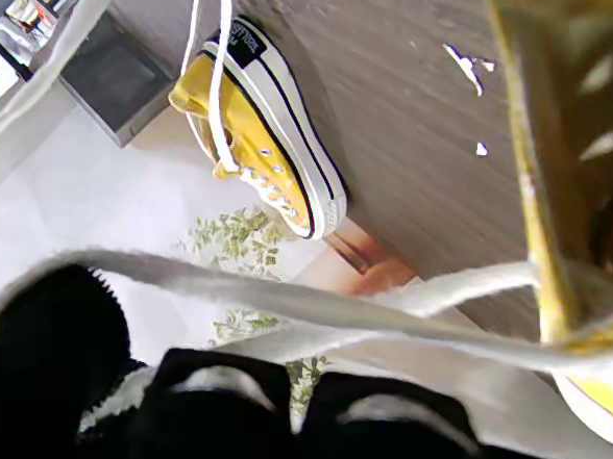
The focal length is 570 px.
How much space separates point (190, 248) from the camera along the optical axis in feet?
2.001

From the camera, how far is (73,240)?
662mm

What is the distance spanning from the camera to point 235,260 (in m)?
0.585

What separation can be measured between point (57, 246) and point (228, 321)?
26.4 cm

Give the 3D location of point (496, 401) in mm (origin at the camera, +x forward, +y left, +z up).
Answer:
(445, -136, -128)

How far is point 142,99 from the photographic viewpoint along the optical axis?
2.282ft

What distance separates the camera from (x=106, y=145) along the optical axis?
2.309ft

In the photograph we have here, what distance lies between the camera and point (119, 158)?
69.0cm

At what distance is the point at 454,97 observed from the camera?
25.7cm

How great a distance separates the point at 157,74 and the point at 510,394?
0.523 m

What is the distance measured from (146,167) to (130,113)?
0.071 meters

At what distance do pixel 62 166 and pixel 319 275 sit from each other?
1.283 ft

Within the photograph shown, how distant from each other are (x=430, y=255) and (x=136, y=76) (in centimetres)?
44.7

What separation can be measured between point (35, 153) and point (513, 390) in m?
0.635

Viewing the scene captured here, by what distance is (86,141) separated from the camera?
28.28 inches

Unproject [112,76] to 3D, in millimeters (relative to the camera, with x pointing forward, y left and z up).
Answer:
(727, 251, 198)

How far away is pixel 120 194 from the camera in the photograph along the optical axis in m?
0.669

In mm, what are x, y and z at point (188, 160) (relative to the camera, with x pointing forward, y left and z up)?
(660, 138, 79)
